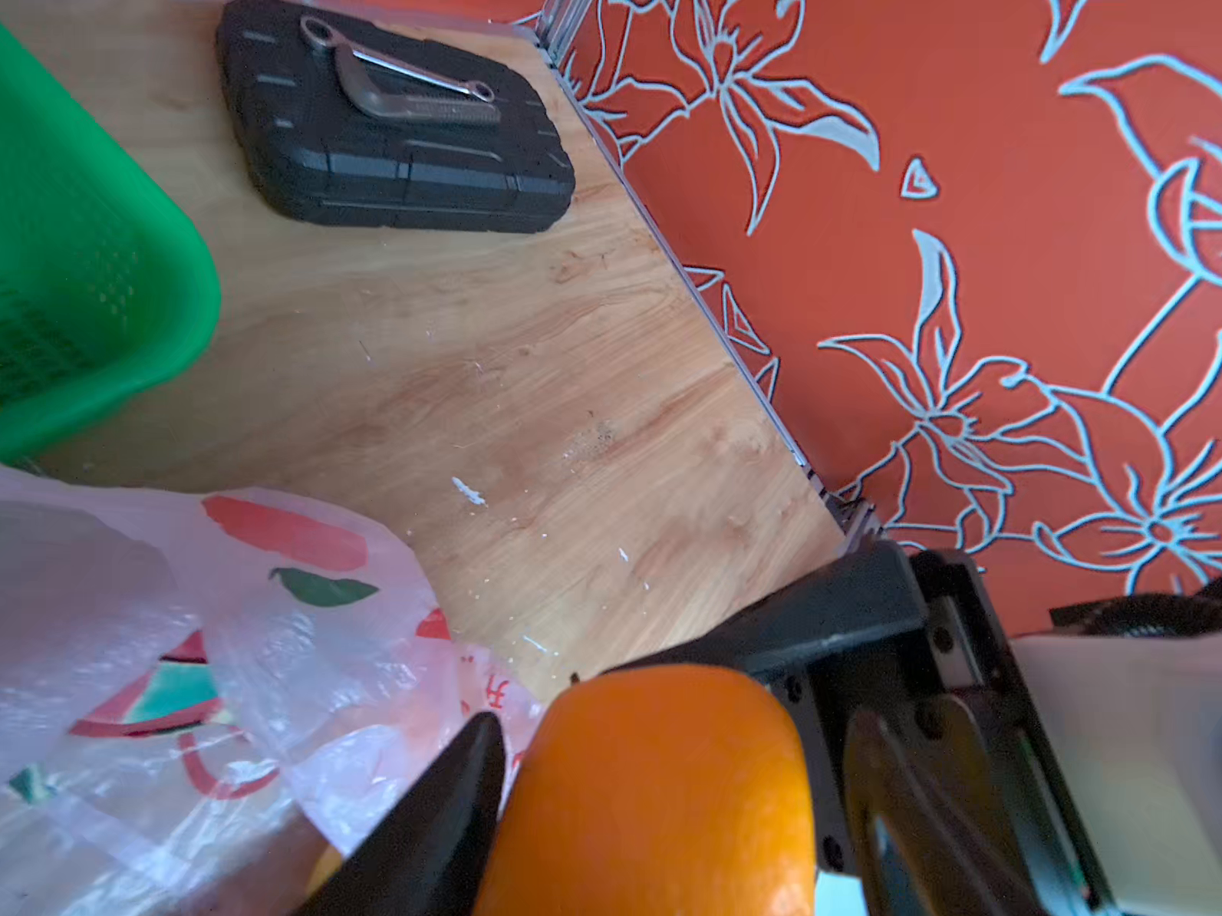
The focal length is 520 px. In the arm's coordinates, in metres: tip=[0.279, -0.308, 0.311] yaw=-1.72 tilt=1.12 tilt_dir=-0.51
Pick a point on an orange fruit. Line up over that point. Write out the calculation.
Orange fruit: at (657, 819)
Going straight down, the gripper lands at: (667, 741)
Gap right in the image: about -0.013 m
Gap up in the image: about -0.011 m
Image right, in the arm's axes = (cos(yaw), sin(yaw)) = (cos(-1.72), sin(-1.72)) = (-0.149, -0.989)
Image up, in the arm's axes = (-sin(yaw), cos(yaw)) = (0.989, -0.149)
Move = gap right * image right + gap up * image up = -0.013 * (-0.149, -0.989) + (-0.011) * (0.989, -0.149) = (-0.009, 0.014) m
New position = tip + move = (0.279, -0.308) + (-0.009, 0.014) = (0.270, -0.294) m
Length of the move = sqrt((-0.009)^2 + 0.014^2) = 0.017 m
Lined up before moving (within 0.02 m)? 0.017 < 0.02, so yes
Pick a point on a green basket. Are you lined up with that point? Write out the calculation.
Green basket: at (69, 270)
Going straight down, the gripper lands at: (667, 741)
Gap right in the image: about -0.205 m
Gap up in the image: about 0.213 m
Image right, in the arm's axes = (cos(yaw), sin(yaw)) = (cos(-1.72), sin(-1.72)) = (-0.149, -0.989)
Image up, in the arm's axes = (-sin(yaw), cos(yaw)) = (0.989, -0.149)
Move = gap right * image right + gap up * image up = -0.205 * (-0.149, -0.989) + 0.213 * (0.989, -0.149) = (0.241, 0.171) m
New position = tip + move = (0.279, -0.308) + (0.241, 0.171) = (0.520, -0.137) m
Length of the move = sqrt(0.241^2 + 0.171^2) = 0.296 m
Lined up (within 0.02 m)? 0.296 >= 0.02, so no
